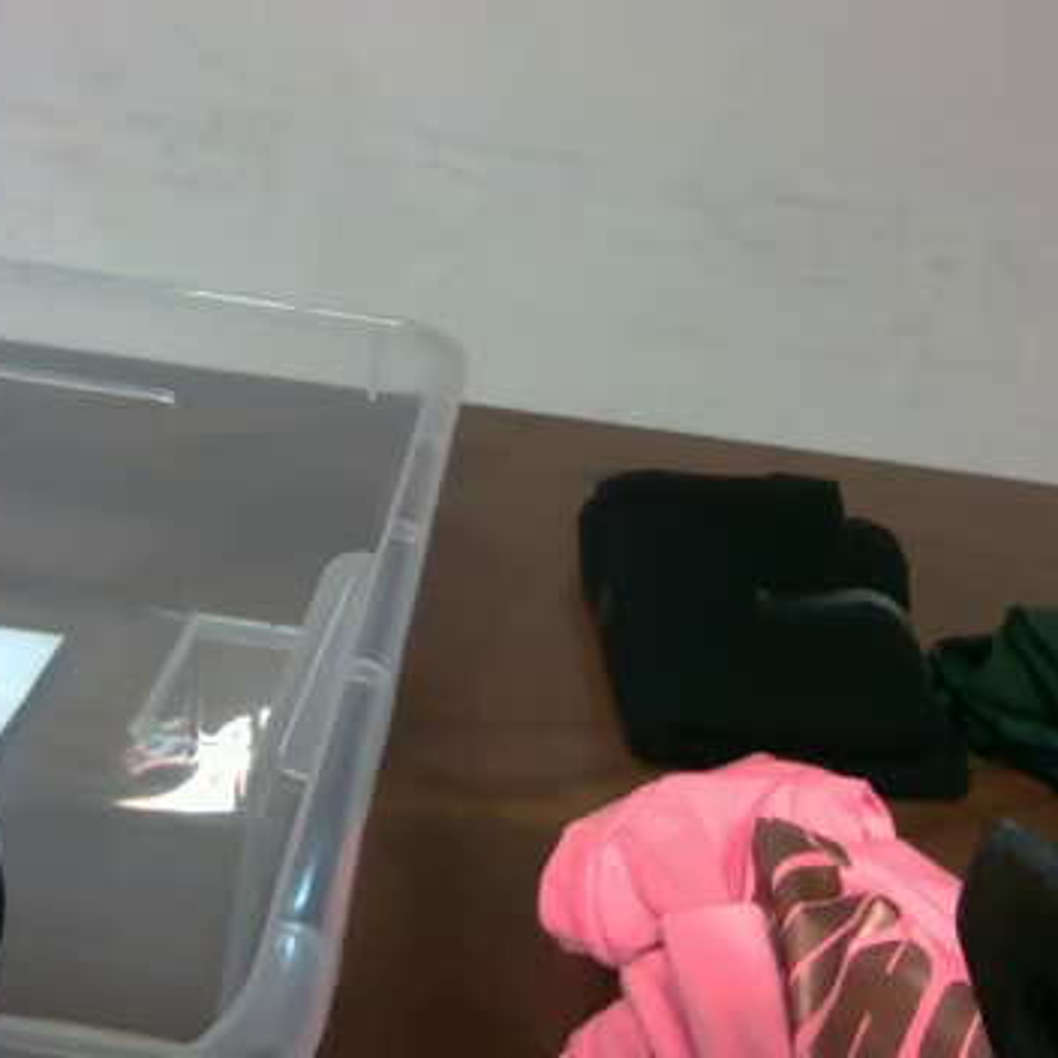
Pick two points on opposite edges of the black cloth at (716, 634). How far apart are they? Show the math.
True size ≈ 12.2 cm
Endpoints: (602, 634), (909, 634)
Size in pixels = 909 - 602 = 307 px
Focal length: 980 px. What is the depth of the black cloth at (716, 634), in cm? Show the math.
Distance from the camera = focal length × true size / size in pixels = 980 × 12.2 / 307 = 38.9 cm
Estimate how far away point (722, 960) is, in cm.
23.0
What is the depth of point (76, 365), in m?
0.343
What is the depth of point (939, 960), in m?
0.253
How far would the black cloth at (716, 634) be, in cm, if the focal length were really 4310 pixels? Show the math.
Distance from the camera = focal length × true size / size in pixels = 4310 × 12.2 / 307 = 171.3 cm
